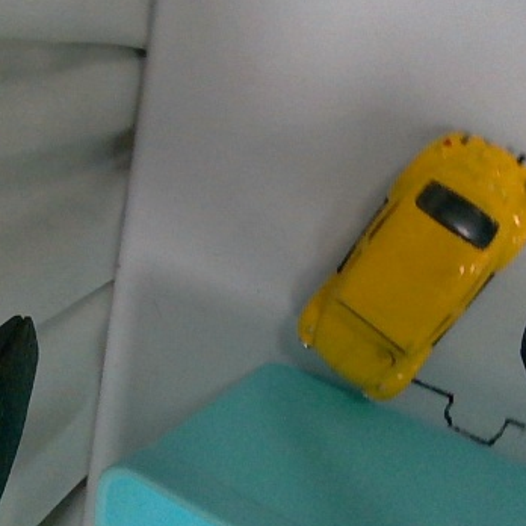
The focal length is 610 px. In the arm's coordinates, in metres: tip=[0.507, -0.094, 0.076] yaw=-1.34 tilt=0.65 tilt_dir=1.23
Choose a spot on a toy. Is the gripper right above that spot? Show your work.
Toy: pixel (425, 262)
Where the gripper would land: (422, 209)
Offset right in the picture ≈ 0.002 m
Offset up in the picture ≈ -0.016 m
Picture right, in the arm's axes = (cos(yaw), sin(yaw)) = (cos(-1.34), sin(-1.34)) = (0.229, -0.973)
Picture up, in the arm's axes = (-sin(yaw), cos(yaw)) = (0.973, 0.229)
Move = offset right · picture right + offset up · picture up = 0.002 · (0.229, -0.973) + (-0.016) · (0.973, 0.229) = (-0.015, -0.006) m
New position = tip + move = (0.507, -0.094) + (-0.015, -0.006) = (0.492, -0.100) m
Distance to move = √((-0.015)² + (-0.006)²) = 0.016 m
Lined up (within 0.02 m)? 0.016 < 0.02, so yes
